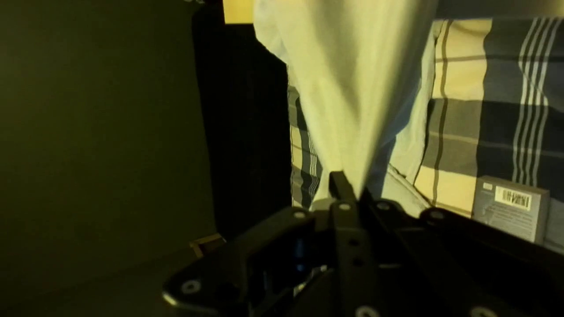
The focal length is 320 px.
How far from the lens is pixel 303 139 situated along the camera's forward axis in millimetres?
1164

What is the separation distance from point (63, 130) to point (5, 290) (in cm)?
113.0

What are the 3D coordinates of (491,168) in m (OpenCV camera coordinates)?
(0.387, 0.016, 0.605)

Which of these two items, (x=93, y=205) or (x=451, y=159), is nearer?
(x=451, y=159)

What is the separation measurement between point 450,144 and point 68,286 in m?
2.71

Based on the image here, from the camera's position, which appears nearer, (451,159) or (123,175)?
(451,159)

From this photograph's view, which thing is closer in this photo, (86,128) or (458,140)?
(458,140)

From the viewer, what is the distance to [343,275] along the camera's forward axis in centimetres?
8.2

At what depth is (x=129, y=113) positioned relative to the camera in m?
2.33

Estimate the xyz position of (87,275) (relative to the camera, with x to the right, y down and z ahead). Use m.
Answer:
(-1.458, 0.858, 2.397)

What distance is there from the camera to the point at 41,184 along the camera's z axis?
214.3 cm

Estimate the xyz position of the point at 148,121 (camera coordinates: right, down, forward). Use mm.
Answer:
(-1007, -287, 2404)

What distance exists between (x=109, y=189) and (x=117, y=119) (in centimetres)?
51.2

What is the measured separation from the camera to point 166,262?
8.569ft

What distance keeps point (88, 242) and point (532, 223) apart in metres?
2.63

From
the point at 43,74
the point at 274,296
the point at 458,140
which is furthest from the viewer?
the point at 43,74

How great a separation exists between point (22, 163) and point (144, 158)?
72.2 centimetres

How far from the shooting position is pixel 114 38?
219.1 cm

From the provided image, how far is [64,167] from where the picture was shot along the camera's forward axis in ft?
7.18

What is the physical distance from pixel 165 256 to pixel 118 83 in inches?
55.17

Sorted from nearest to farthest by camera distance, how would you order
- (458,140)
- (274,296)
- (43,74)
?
(274,296) < (458,140) < (43,74)

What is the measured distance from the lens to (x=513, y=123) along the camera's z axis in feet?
1.91

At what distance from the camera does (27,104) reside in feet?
6.64
